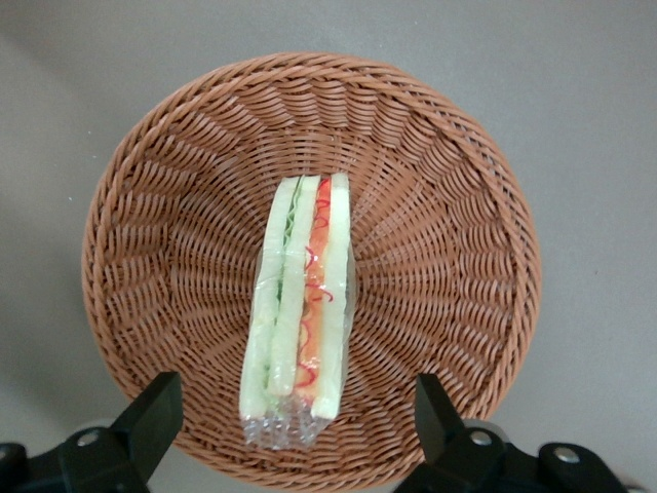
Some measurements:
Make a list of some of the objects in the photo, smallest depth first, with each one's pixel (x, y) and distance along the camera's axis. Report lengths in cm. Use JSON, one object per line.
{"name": "wrapped sandwich", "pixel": [295, 362], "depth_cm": 19.6}
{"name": "brown wicker basket", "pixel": [447, 254], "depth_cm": 29.0}

